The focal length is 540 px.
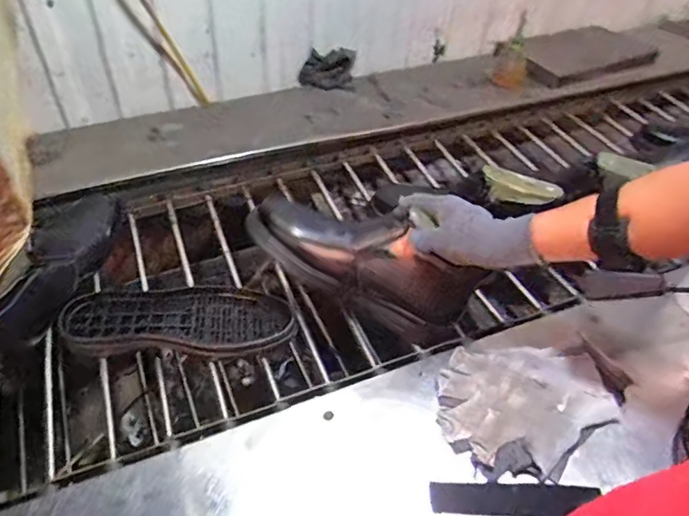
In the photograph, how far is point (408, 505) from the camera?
1.805 ft

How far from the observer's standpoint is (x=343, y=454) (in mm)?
584

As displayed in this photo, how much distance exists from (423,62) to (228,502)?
98.1 centimetres

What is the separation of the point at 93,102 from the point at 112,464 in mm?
695

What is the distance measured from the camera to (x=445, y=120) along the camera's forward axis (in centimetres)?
105.7

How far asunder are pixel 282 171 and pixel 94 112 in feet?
1.255

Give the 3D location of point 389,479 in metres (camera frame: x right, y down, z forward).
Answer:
(0.046, 0.232, 0.568)

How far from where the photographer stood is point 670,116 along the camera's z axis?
1.205 m

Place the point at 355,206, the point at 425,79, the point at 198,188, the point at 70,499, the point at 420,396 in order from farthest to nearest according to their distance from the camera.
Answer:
the point at 425,79, the point at 355,206, the point at 198,188, the point at 420,396, the point at 70,499

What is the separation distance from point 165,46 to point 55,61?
7.45 inches

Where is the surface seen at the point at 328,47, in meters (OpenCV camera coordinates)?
(-0.033, -0.433, 1.110)

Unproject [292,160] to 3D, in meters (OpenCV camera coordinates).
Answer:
(-0.093, -0.175, 0.970)

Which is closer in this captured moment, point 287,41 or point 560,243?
point 560,243

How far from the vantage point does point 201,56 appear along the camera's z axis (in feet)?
3.519

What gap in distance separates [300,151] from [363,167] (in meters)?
0.132

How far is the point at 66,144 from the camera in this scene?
908mm

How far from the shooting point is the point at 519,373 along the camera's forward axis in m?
0.632

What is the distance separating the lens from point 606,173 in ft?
2.520

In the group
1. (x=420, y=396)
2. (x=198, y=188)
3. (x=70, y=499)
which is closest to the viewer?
(x=70, y=499)

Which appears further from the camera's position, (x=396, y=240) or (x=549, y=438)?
(x=396, y=240)

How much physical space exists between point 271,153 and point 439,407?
54.2cm

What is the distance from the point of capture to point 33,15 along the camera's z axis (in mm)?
861

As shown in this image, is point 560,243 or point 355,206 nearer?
point 560,243
